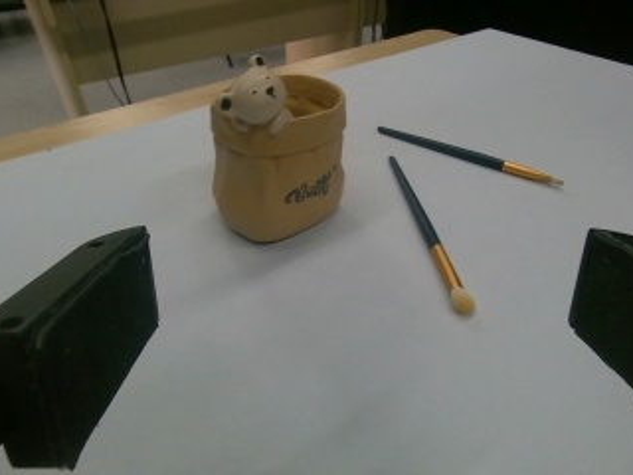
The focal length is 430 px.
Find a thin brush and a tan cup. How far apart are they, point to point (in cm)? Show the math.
Thin brush: at (459, 295), depth ≈ 22.2 cm
Tan cup: at (279, 173), depth ≈ 23.3 cm
Offset in the image plane ≈ 11.4 cm
Depth offset = 23.3 − 22.2 = 1.1 cm
Distance = √(offset in the image plane² + depth offset²) = √(11.4² + 1.1²) = 11.5 cm
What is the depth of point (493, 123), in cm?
39.1
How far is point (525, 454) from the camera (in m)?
0.169
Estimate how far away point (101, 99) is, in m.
2.094
